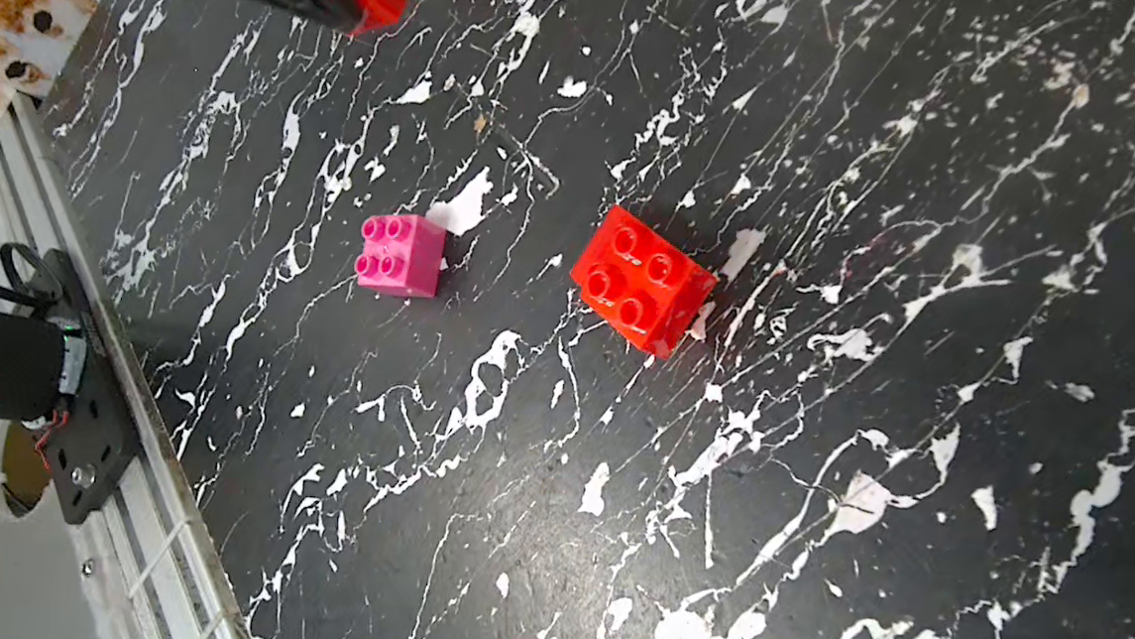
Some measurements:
Prompt: Suppose an object were set at the exact midpoint of the red lego at (644, 287) and the pink brick at (400, 262). Would it show up right of the red lego at (644, 287) in the image?
Response: no

Prompt: To widen the gap between the red lego at (644, 287) and the pink brick at (400, 262) by moving only the pink brick at (400, 262), should it be shoved right or left in the image?
Response: left

